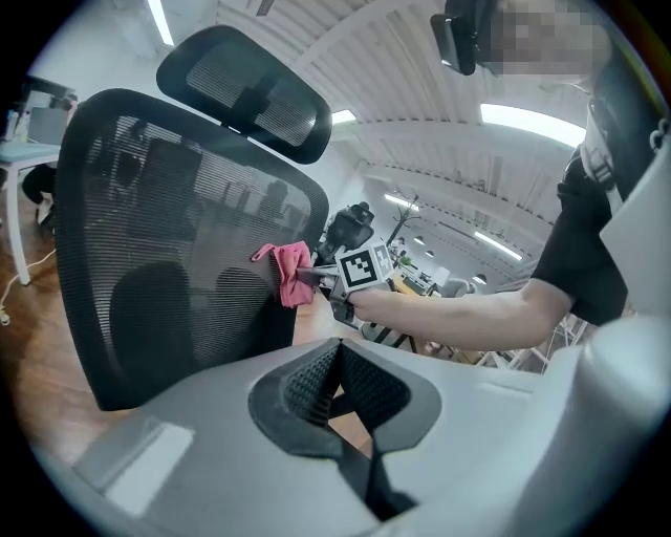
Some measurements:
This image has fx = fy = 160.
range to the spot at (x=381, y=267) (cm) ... 24.7
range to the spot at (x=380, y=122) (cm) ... 215.5
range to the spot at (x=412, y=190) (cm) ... 368.8
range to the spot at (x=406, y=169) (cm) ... 323.6
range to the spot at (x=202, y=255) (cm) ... 18.3
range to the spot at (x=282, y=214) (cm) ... 27.6
